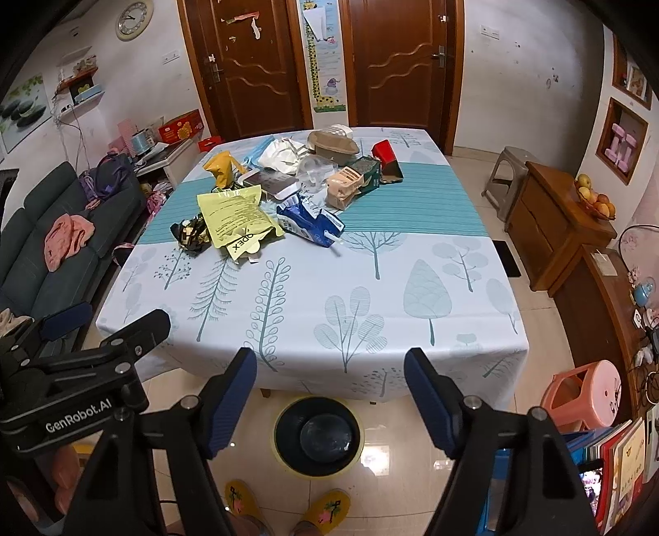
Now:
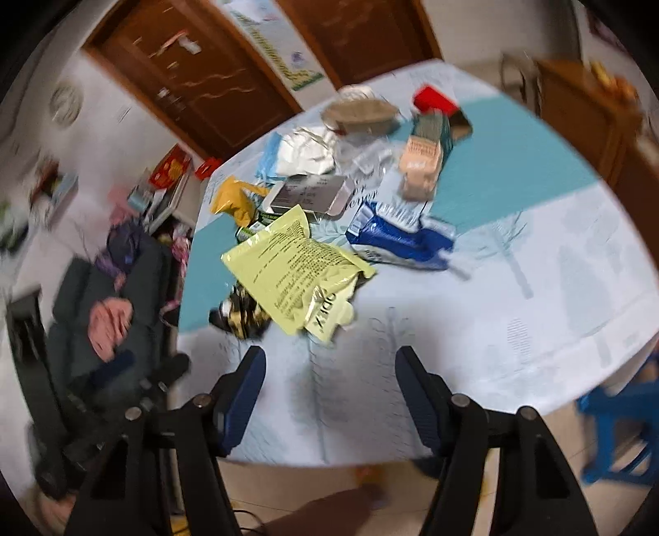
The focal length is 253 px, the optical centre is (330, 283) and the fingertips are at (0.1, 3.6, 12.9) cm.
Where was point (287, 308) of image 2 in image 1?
[222, 233]
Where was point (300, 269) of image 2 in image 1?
[240, 216]
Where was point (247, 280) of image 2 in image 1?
[206, 213]
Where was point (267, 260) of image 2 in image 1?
[224, 206]
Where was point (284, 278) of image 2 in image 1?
[228, 217]
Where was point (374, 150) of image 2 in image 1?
[324, 170]
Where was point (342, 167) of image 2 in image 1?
[300, 174]
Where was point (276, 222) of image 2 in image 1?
[241, 190]
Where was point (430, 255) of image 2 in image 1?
[319, 233]
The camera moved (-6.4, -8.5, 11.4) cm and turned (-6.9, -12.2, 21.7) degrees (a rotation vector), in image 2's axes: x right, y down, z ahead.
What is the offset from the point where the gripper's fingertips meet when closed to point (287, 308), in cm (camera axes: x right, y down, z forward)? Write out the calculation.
Same point in image 1: (222, 233)
Lens distortion: small
Without the rotation = (222, 233) rotated by (6.9, 12.2, -21.7) degrees = (263, 238)
Shift in y = 238 - 308 = -70 px
Pixels from centre = 238 - 283 = -45 px
Depth = (focal length · move down - pixels from centre · move ahead) / shift = (253 · (-8.5) - (-45) · 11.4) / (-70) = (-2150.5 - (-513)) / (-70) = -1637.5 / (-70) = 23.4 cm
Right of the camera = (x - centre x) · depth / focal length = (287 - 330) · 23.4 / 253 = -4.0 cm
Down from the camera = (y - centre y) · depth / focal length = (308 - 283) · 23.4 / 253 = 2.3 cm
From the fingertips = (right, down, depth) - fingertips = (-4.0, 2.3, 23.4) - (0.1, 3.6, 12.9) = (-4.1, -1.3, 10.5) cm
Would the fingertips close on that exact spot? no
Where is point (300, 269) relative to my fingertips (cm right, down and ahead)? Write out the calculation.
Same point in image 1: (240, 216)
Lens distortion: too large to triangulate
Estimated depth ≈ 24.0 cm
Right of the camera = (x - centre x) · depth / focal length = (300 - 330) · 24.0 / 253 = -2.8 cm
Down from the camera = (y - centre y) · depth / focal length = (269 - 283) · 24.0 / 253 = -1.3 cm
From the fingertips = (right, down, depth) - fingertips = (-2.8, -1.3, 24.0) - (0.1, 3.6, 12.9) = (-2.9, -4.9, 11.1) cm
Would the fingertips close on that exact spot? no
